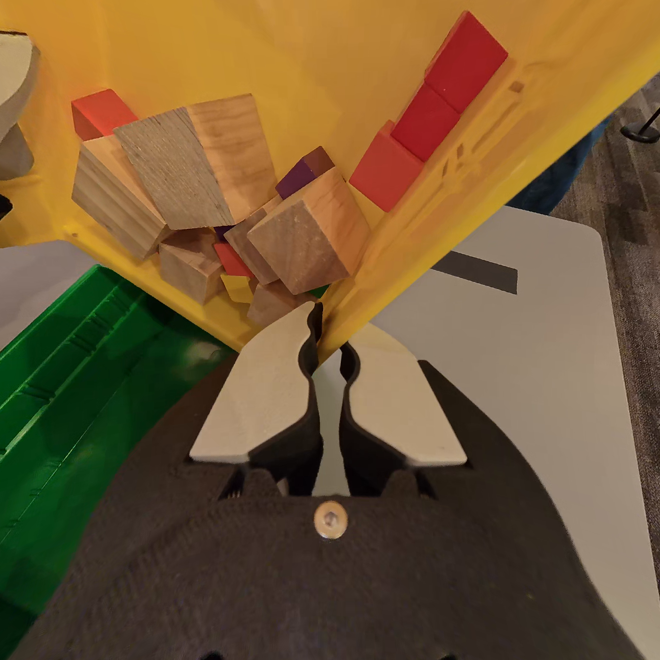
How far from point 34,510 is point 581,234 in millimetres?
730

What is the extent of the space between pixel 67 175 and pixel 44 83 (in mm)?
46

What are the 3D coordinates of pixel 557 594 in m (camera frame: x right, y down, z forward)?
(0.035, 0.040, 0.042)

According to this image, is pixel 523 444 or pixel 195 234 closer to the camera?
pixel 195 234

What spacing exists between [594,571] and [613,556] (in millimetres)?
21

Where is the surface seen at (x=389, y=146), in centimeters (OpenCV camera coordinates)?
(2.6, -7.9, 12.0)

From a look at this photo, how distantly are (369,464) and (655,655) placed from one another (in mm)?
324

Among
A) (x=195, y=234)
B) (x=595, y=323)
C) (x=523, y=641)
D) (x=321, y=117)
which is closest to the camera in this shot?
(x=523, y=641)

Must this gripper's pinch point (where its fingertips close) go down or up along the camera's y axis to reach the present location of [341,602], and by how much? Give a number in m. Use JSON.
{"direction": "down", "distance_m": 0.050}

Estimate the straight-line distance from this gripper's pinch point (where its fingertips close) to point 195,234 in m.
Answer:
0.119

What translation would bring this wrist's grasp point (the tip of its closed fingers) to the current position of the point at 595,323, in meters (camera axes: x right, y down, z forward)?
(0.329, 0.002, 0.200)

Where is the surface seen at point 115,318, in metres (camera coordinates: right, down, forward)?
(-0.208, -0.011, 0.269)

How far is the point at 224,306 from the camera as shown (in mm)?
216

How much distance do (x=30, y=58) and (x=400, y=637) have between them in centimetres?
24.0

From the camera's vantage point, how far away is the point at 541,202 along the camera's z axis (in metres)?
1.271

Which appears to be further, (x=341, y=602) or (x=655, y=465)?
(x=655, y=465)

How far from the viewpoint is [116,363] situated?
0.279m

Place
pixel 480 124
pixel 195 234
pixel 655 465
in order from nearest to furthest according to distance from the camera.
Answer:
pixel 480 124 → pixel 195 234 → pixel 655 465

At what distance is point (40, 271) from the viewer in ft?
1.210

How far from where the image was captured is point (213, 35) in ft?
0.425

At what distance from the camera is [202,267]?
0.187 meters

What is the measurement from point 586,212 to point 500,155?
214.7cm

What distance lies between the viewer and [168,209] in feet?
0.497

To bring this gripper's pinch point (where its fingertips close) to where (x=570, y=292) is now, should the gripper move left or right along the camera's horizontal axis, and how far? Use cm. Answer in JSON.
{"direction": "right", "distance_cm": 32.0}

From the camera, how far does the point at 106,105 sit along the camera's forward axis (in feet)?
0.513

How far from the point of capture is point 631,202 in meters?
1.614

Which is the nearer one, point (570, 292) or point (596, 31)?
point (596, 31)
